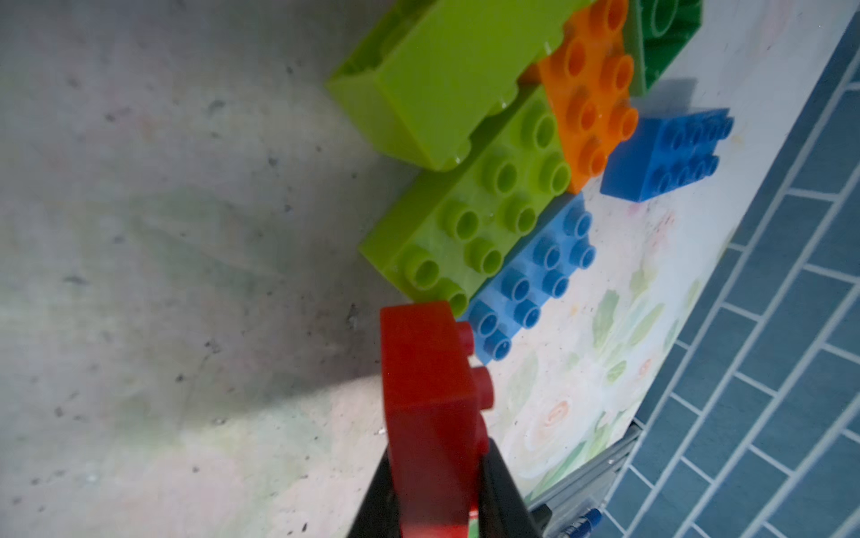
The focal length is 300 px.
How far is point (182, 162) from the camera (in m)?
0.063
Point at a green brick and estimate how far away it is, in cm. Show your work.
Location: (440, 243)
Endpoints: (401, 290), (552, 114)
Apparent size = √((552 − 401)² + (290 − 114)²) = 232 px
Physical size ≈ 6.0 cm
Distance from the camera = focal length × physical size / apparent size = 300 × 6.0 / 232 = 7.8 cm
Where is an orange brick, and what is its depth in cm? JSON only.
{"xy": [586, 73], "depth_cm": 8.7}
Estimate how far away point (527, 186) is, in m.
0.089
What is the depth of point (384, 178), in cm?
8.7
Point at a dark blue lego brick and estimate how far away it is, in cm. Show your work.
Location: (667, 158)
Endpoints: (662, 118), (671, 190)
Apparent size = √((671 − 662)² + (190 − 118)²) = 73 px
Physical size ≈ 3.4 cm
Distance from the camera = focal length × physical size / apparent size = 300 × 3.4 / 73 = 14.0 cm
